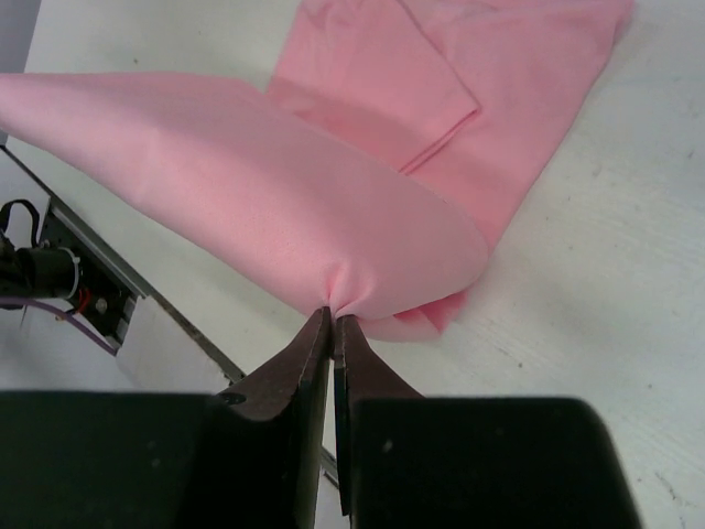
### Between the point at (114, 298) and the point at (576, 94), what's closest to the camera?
The point at (576, 94)

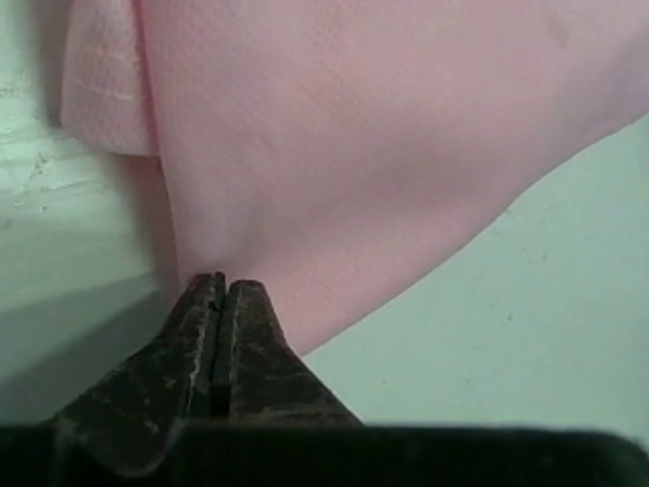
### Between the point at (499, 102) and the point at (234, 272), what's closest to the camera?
The point at (234, 272)

